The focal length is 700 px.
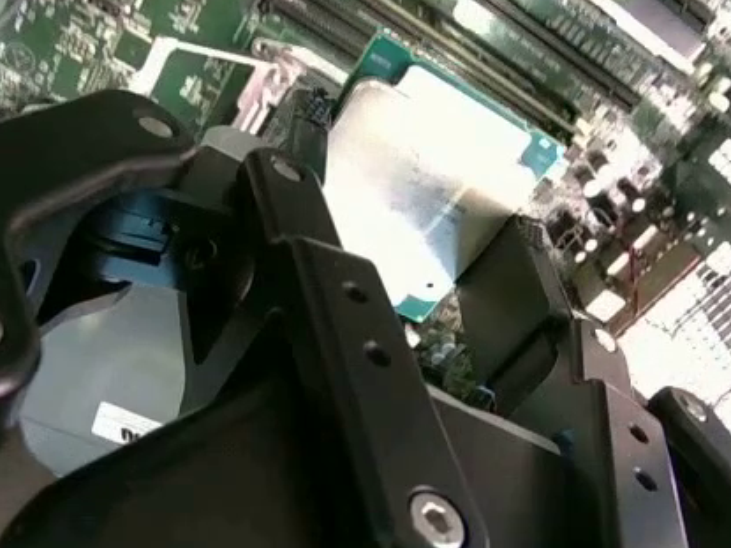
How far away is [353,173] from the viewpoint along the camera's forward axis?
0.147 metres

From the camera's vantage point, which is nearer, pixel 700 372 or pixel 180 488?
pixel 180 488

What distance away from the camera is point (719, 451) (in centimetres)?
11.3

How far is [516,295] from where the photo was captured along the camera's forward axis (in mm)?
145

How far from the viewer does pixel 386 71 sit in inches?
5.43

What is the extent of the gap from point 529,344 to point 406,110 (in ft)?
0.171

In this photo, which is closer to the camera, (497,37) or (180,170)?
(180,170)

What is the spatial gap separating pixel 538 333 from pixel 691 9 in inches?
8.50

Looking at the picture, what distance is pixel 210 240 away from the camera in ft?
0.360

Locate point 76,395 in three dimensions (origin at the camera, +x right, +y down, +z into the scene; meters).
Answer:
(-0.112, 0.047, 0.266)

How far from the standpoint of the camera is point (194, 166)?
0.114 m

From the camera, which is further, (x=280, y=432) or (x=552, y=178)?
(x=552, y=178)

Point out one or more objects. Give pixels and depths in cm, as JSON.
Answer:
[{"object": "cpu", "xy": [416, 177], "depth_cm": 14.9}]

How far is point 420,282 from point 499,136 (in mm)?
39

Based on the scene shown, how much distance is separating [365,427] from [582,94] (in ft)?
0.908

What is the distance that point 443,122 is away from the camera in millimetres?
142

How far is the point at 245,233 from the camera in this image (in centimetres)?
10.6

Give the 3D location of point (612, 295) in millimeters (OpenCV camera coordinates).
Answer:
(120, 10, 342)
